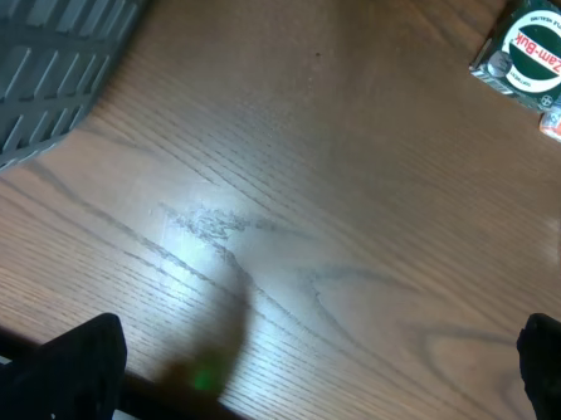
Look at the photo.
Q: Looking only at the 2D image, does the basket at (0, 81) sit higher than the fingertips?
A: yes
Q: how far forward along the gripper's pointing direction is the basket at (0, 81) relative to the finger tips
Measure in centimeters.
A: roughly 10.7 cm
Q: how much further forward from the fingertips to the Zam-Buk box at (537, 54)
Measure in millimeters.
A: roughly 233 mm
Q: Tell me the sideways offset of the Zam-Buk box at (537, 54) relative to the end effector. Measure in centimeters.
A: right 15.6 cm
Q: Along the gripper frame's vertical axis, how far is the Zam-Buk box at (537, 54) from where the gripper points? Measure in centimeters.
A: up 3.5 cm
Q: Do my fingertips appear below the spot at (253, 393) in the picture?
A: no
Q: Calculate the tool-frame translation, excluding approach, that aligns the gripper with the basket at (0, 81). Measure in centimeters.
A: left 13.7 cm, up 4.0 cm
